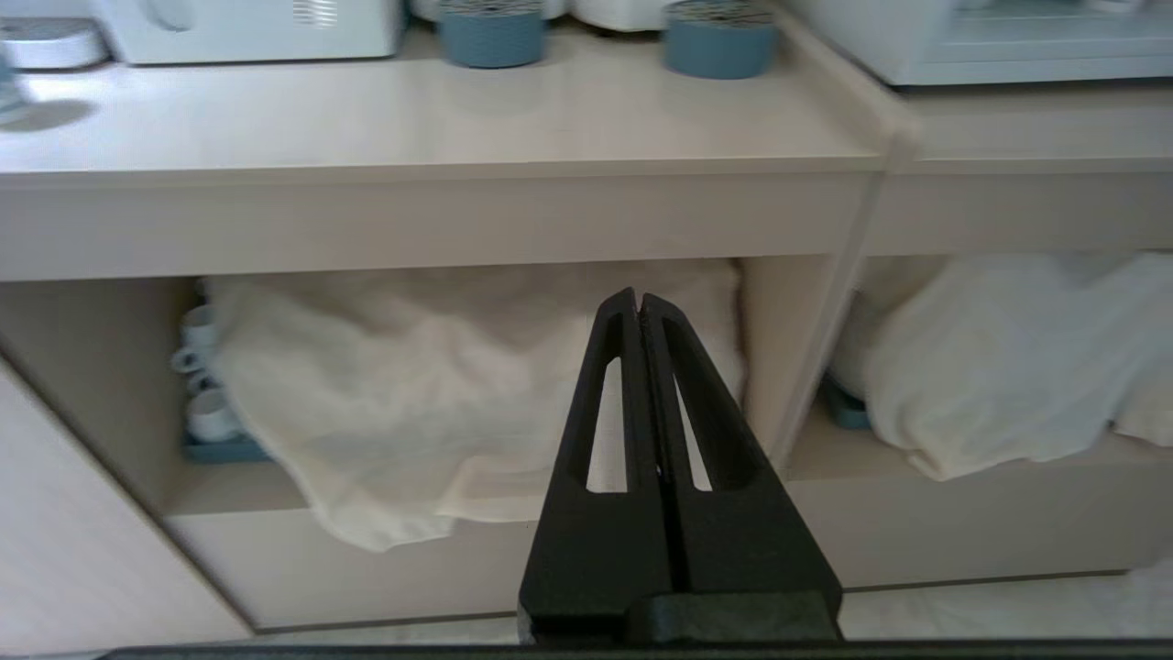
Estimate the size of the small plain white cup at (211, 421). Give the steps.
Real size ≈ 7.4 cm
Opposite edges: (197, 394), (222, 441)
Size in pixels = √((222 - 197)² + (441 - 394)²) = 53 px
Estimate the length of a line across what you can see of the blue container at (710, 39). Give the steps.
Real size ≈ 11.6 cm
Opposite edges: (664, 39), (776, 39)
Size in pixels = 776 - 664 = 112 px
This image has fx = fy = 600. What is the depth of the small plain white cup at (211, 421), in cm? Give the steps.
Depth = focal length · real size / size in pixels = 600 · 7.4 / 53 = 83.8 cm
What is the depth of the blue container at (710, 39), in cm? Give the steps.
Depth = focal length · real size / size in pixels = 600 · 11.6 / 112 = 62.1 cm
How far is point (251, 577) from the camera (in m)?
0.90
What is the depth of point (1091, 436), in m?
0.88
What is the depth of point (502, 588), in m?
0.98
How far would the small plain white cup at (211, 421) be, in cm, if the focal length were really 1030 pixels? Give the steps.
Depth = focal length · real size / size in pixels = 1030 · 7.4 / 53 = 143.8 cm
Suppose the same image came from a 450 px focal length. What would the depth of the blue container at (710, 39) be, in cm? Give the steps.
Depth = focal length · real size / size in pixels = 450 · 11.6 / 112 = 46.6 cm
